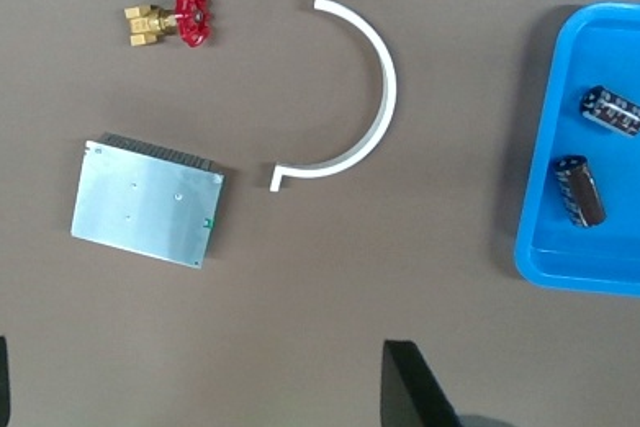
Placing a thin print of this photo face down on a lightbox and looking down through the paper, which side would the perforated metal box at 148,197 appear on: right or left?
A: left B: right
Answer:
B
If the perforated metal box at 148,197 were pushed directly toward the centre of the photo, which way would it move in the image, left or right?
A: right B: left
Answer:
A
